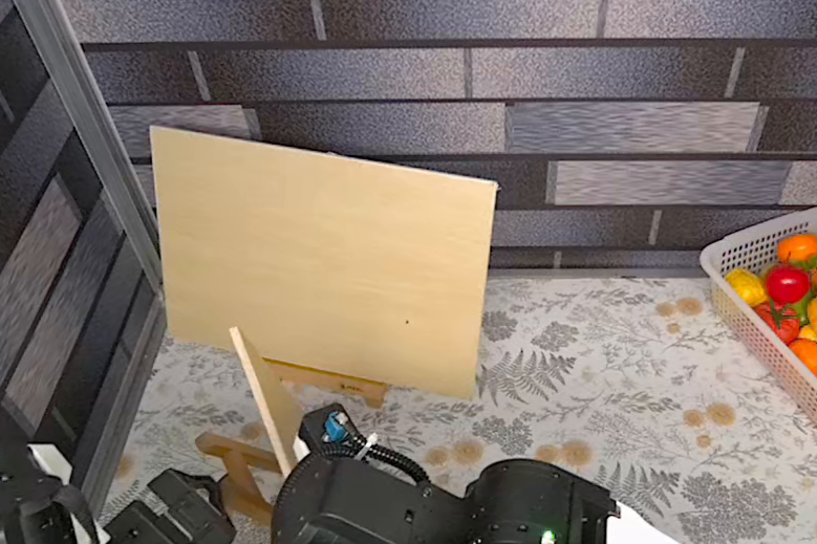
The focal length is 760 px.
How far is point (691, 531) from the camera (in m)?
0.955
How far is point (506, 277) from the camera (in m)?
1.241
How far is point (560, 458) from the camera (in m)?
1.019
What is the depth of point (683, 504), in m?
0.972
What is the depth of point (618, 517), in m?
0.413
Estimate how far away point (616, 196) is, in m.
1.170
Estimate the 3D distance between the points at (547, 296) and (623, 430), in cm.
27.1
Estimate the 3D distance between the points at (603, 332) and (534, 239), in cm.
19.8
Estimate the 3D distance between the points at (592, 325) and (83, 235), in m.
0.737
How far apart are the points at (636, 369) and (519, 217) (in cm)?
30.2
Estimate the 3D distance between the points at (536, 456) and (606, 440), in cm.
10.1
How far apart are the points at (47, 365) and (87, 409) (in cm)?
11.4
